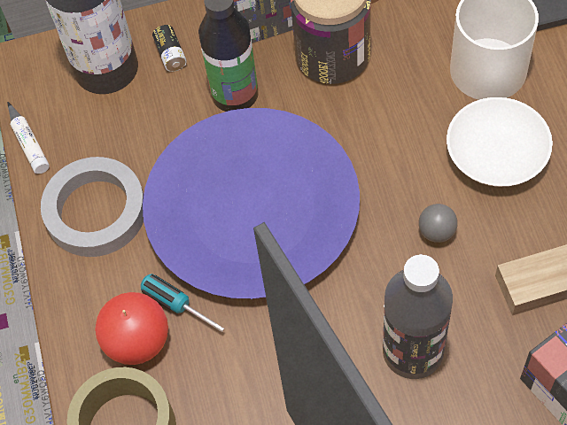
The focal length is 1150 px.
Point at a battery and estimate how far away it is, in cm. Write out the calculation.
Position in the image: (169, 48)
Edges: (160, 26), (178, 69)
Apparent size = sqrt((178 - 160)^2 + (69 - 26)^2) = 47 px
True size ≈ 5.6 cm
Depth = focal length * true size / apparent size = 1150 * 5.6 / 47 = 137.0 cm
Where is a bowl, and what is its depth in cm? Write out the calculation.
Position in the image: (499, 142)
Edges: (447, 142), (551, 142)
Apparent size = 551 - 447 = 104 px
True size ≈ 11.0 cm
Depth = focal length * true size / apparent size = 1150 * 11.0 / 104 = 121.6 cm
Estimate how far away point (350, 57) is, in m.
1.270
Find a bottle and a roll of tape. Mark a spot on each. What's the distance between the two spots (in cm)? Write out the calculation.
Bottle: at (416, 319), depth ≈ 102.0 cm
Roll of tape: at (81, 177), depth ≈ 125.8 cm
Gap across the image ≈ 36.5 cm
Depth gap = 125.8 - 102.0 = 23.8 cm
Total distance = sqrt(gap across the image^2 + depth gap^2) = sqrt(36.5^2 + 23.8^2) = 43.6 cm
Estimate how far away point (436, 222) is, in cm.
117.9
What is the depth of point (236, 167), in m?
1.265
